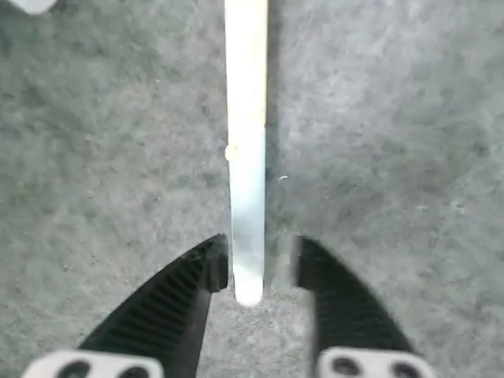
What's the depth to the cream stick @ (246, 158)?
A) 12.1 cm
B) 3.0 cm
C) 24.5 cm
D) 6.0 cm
A
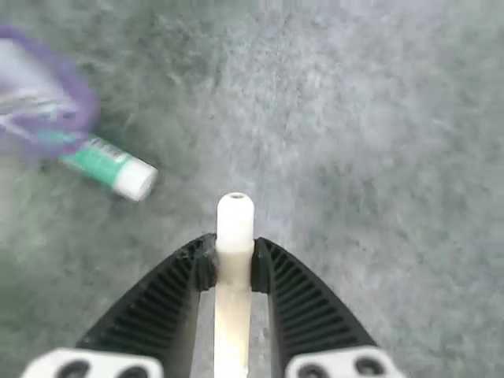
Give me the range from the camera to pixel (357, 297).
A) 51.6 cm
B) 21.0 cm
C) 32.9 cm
B
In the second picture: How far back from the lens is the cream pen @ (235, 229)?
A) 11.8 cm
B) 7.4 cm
A
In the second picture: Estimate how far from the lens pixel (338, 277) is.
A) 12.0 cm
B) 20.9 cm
B
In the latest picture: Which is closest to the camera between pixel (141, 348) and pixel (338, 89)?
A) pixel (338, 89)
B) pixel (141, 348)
B
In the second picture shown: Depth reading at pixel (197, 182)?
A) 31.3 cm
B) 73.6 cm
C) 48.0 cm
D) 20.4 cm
D
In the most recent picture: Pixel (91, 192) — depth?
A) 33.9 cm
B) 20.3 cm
B
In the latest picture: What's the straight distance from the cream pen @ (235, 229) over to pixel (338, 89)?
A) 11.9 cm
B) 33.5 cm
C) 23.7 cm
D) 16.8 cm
A
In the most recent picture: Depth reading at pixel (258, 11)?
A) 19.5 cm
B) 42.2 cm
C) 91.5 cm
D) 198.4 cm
A
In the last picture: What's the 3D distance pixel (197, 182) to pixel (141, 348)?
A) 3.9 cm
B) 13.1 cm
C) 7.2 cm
B
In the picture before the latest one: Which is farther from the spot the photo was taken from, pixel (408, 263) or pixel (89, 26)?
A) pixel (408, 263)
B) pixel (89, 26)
A
